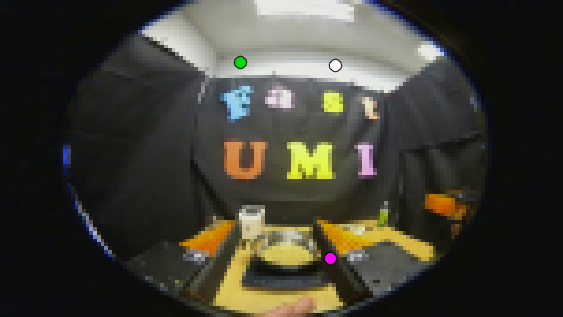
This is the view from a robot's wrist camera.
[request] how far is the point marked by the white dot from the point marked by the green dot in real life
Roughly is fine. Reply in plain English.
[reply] roughly 1.15 m
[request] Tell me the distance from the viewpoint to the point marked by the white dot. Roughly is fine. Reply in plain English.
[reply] I'd estimate 1.13 m.
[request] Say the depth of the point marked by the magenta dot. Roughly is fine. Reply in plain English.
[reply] About 0.07 m.
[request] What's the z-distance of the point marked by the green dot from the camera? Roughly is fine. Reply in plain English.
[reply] The point marked by the green dot sits about 1.30 m away.
